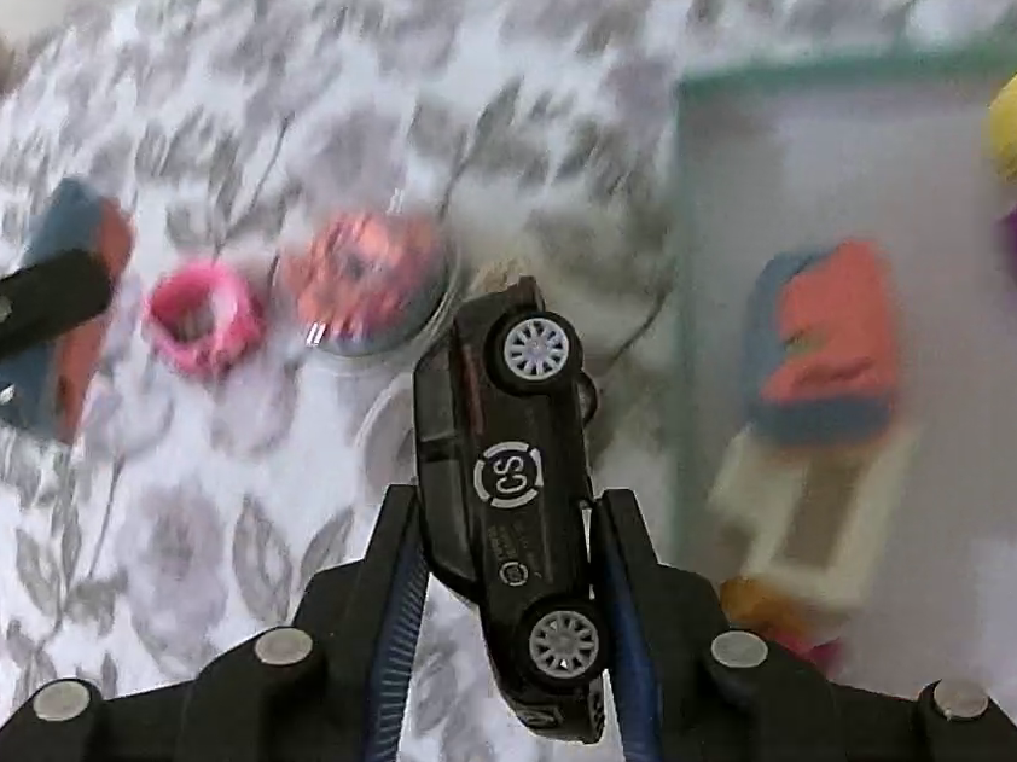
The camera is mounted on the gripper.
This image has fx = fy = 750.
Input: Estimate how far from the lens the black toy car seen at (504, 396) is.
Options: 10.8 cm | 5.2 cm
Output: 10.8 cm
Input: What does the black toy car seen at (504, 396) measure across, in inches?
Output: 1.0 in
